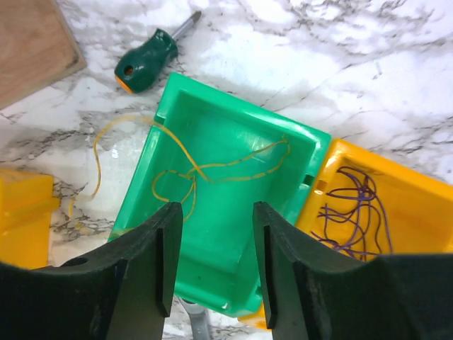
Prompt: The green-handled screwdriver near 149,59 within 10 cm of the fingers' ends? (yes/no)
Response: No

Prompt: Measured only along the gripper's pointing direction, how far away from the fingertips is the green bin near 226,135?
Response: Approximately 11.7 cm

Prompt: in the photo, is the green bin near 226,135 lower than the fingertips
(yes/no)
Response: No

